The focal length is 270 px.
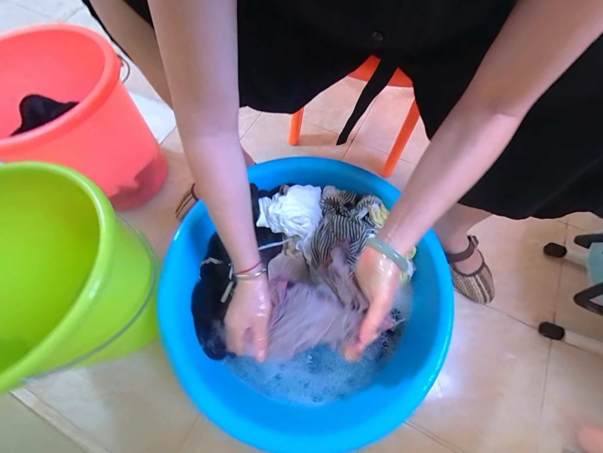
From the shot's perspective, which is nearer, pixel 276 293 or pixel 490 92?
pixel 490 92

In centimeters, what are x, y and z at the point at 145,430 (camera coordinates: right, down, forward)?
(-30.5, 39.8, 51.9)

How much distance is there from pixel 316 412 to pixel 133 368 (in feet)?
1.280

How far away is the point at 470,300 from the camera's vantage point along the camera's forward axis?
608mm

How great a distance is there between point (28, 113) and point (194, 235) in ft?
1.571

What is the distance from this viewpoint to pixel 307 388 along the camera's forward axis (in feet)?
1.552

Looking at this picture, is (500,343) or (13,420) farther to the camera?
(500,343)

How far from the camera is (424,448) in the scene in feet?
1.695

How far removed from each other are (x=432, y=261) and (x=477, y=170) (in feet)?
0.688

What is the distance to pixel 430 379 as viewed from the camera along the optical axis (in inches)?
15.72

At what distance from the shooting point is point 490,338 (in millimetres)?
592

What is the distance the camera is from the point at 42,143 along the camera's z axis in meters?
0.418

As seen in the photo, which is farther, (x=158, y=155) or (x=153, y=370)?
(x=158, y=155)

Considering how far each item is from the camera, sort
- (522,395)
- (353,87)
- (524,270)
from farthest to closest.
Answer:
(353,87), (524,270), (522,395)

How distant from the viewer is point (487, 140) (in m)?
0.313

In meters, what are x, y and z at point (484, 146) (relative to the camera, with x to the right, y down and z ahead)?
(0.217, -0.095, 0.315)

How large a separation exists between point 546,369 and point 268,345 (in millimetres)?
596

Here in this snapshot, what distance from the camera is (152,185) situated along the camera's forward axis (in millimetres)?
692

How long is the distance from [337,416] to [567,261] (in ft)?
2.147

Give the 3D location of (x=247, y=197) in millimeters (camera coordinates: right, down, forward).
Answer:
(-79, -42, 390)

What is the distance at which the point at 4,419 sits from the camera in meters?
0.446

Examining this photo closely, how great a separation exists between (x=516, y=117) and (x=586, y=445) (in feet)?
2.037

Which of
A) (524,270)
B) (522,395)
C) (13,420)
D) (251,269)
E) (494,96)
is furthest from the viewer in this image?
(524,270)
